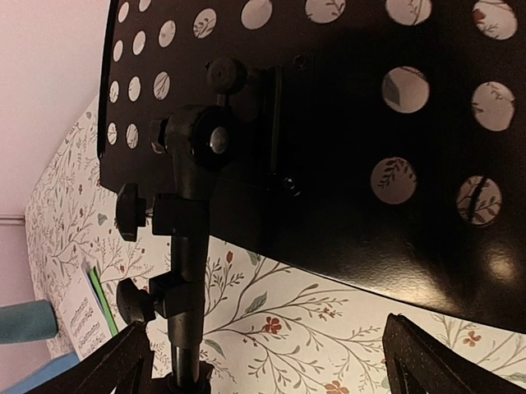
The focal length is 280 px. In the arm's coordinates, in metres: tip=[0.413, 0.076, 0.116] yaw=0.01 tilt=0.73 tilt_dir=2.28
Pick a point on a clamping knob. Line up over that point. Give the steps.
Clamping knob: at (130, 209)
Going straight down, the gripper lands at: (343, 281)
Error right in the picture ≈ -0.064 m
Error up in the picture ≈ 0.050 m
Picture right, in the arm's axes = (cos(yaw), sin(yaw)) = (cos(0.01), sin(0.01)) = (1.000, 0.010)
Picture up, in the arm's axes = (-sin(yaw), cos(yaw)) = (-0.010, 1.000)
Move = error right * picture right + error up * picture up = -0.064 * (1.000, 0.010) + 0.050 * (-0.010, 1.000) = (-0.065, 0.049) m
Target = tip + move = (0.413, 0.076) + (-0.065, 0.049) = (0.348, 0.125) m
Length of the move = sqrt((-0.065)^2 + 0.049^2) = 0.081 m
Lined up before the move (within 0.02 m)? 0.081 >= 0.02, so no
